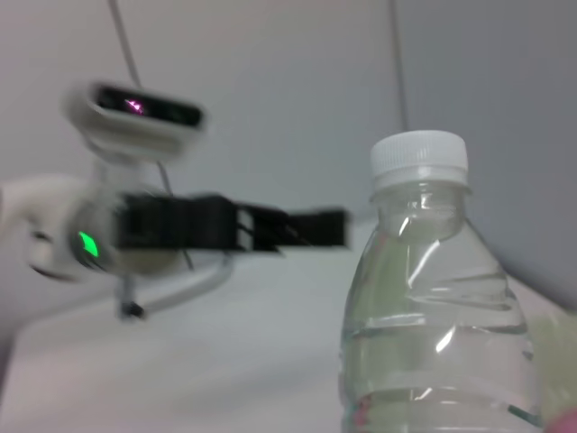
1. Not the pixel distance, the real one: how far is the surface at x=351, y=247 from the surface at x=313, y=24? Tell me briefly.
They're about 33.1 cm apart.
2. From where this photo was taken, how far away is the surface at x=266, y=80? Tell me briefly.
It's 77.6 cm away.
3. Estimate the camera's range to the surface at x=313, y=24. Tell me briefly.
77.5 cm, roughly.
4. Does the surface at x=53, y=377 fall at a range of less than 30 cm from the camera? Yes or no?
No.
5. So which is further, the surface at x=520, y=285 or the surface at x=307, y=275? Tell me briefly.
That would be the surface at x=307, y=275.
